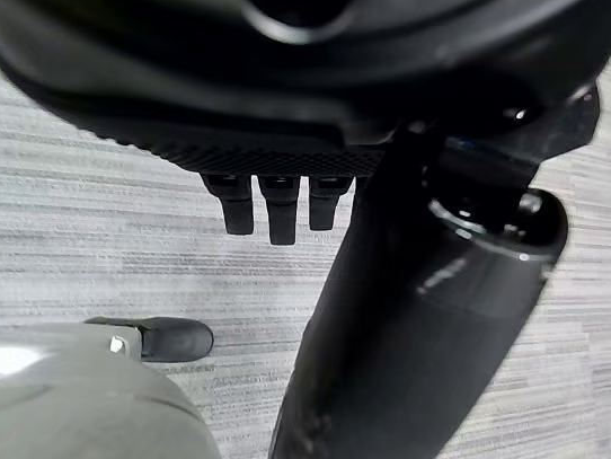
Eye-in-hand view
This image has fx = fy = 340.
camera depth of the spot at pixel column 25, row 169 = 0.53 metres
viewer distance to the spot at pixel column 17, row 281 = 0.50 metres
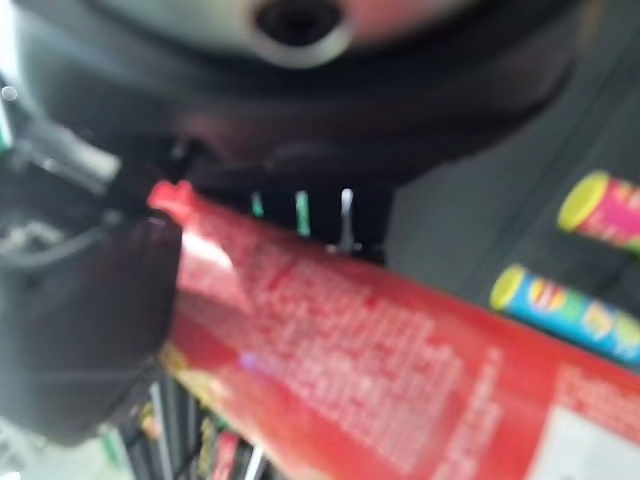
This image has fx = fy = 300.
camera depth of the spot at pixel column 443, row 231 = 0.63 metres
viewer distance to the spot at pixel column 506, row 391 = 0.07 metres
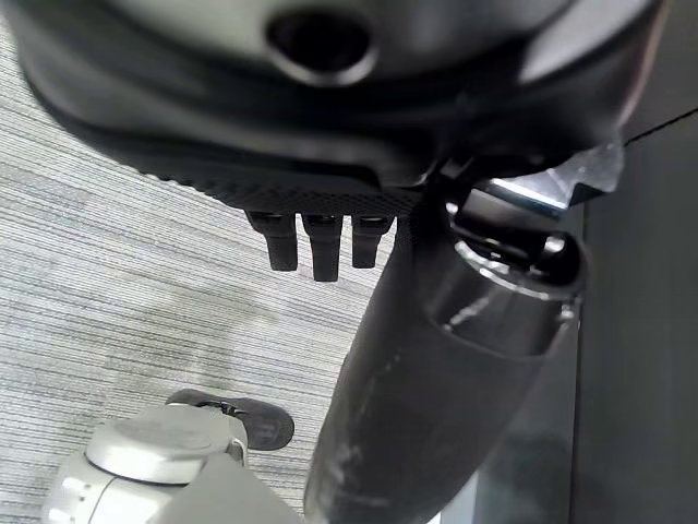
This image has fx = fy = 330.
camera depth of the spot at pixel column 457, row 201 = 0.07 metres
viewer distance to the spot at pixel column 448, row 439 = 0.09 metres
